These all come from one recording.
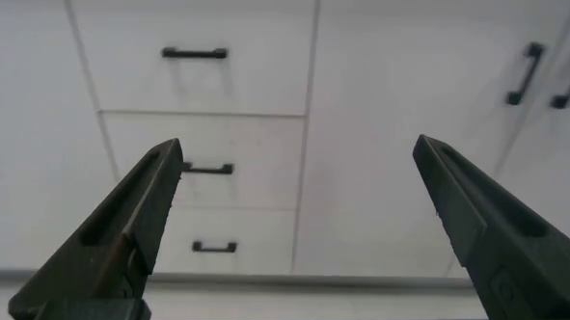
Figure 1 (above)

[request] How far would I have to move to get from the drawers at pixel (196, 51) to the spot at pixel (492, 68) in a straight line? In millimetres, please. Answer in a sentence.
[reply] distance from the drawers at pixel (196, 51) to the spot at pixel (492, 68) is roughly 491 mm
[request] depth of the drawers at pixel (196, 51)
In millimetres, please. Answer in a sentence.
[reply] In this image, the depth of the drawers at pixel (196, 51) is roughly 496 mm.
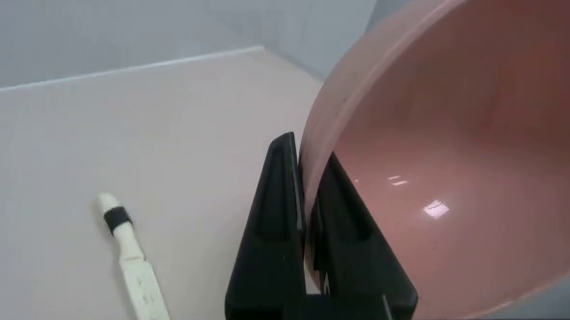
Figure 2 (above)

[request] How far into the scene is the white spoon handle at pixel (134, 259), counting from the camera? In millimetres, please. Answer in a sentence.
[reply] From the look of it, the white spoon handle at pixel (134, 259) is 301 mm from the camera.
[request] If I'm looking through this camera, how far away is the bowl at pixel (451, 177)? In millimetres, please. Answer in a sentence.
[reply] The camera is separated from the bowl at pixel (451, 177) by 161 mm.
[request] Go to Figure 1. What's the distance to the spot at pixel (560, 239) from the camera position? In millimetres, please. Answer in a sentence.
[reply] Relative to the camera, the spot at pixel (560, 239) sits at a depth of 77 mm.
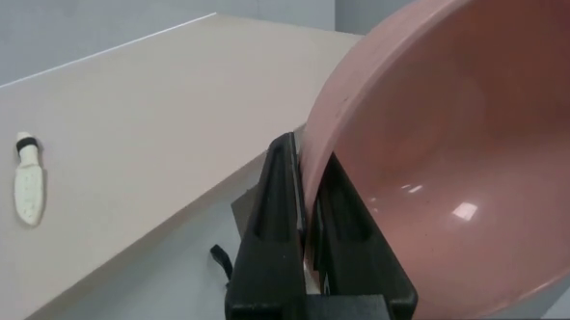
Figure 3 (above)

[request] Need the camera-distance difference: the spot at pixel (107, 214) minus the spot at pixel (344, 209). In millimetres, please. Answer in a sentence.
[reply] Seen from the camera, the spot at pixel (107, 214) lies further off than the spot at pixel (344, 209) by about 201 mm.
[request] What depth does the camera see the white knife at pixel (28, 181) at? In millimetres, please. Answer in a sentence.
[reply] In camera coordinates, the white knife at pixel (28, 181) has a depth of 328 mm.
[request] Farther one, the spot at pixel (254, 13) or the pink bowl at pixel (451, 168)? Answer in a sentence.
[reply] Looking at the spot at pixel (254, 13) and the pink bowl at pixel (451, 168), the one further back is the spot at pixel (254, 13).
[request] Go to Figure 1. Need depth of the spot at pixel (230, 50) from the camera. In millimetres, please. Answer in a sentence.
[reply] From the lens, the spot at pixel (230, 50) is about 499 mm away.
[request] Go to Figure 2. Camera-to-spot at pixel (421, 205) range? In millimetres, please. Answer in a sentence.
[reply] The camera's distance to the spot at pixel (421, 205) comes out to 160 mm.
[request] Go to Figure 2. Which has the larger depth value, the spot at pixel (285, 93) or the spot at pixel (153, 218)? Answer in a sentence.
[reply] Between the spot at pixel (153, 218) and the spot at pixel (285, 93), the one that lies farther from the camera is the spot at pixel (285, 93).
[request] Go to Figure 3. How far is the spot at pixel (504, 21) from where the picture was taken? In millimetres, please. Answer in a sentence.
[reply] The camera's distance to the spot at pixel (504, 21) comes out to 114 mm.
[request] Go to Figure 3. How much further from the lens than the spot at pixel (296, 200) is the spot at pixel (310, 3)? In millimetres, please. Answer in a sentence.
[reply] The depth gap between the spot at pixel (296, 200) and the farther spot at pixel (310, 3) is 1118 mm.
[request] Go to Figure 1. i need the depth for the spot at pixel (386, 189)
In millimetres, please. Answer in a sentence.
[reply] The spot at pixel (386, 189) appears at a camera distance of 663 mm.
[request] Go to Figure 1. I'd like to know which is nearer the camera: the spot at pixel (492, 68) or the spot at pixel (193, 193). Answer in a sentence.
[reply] When the spot at pixel (492, 68) and the spot at pixel (193, 193) are compared by distance to the camera, the closer is the spot at pixel (492, 68).
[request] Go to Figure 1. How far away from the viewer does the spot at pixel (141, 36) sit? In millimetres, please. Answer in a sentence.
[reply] The depth of the spot at pixel (141, 36) is 482 mm.
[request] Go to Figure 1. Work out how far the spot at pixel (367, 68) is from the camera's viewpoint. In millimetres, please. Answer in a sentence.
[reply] The camera's distance to the spot at pixel (367, 68) comes out to 524 mm.
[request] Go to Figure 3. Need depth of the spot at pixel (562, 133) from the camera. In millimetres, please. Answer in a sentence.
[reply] The camera sees the spot at pixel (562, 133) at a depth of 138 mm.
